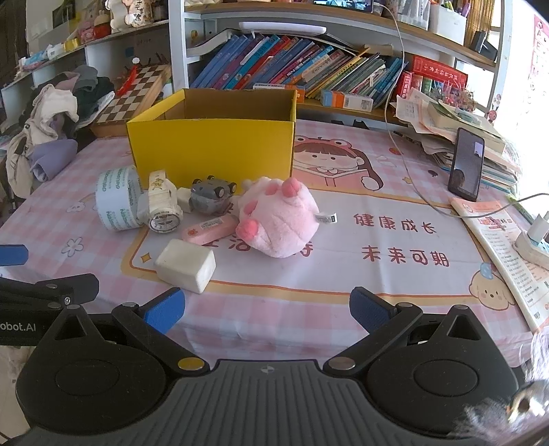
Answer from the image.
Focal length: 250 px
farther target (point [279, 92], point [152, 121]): point [279, 92]
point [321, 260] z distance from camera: 292 mm
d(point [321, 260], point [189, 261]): 147 mm
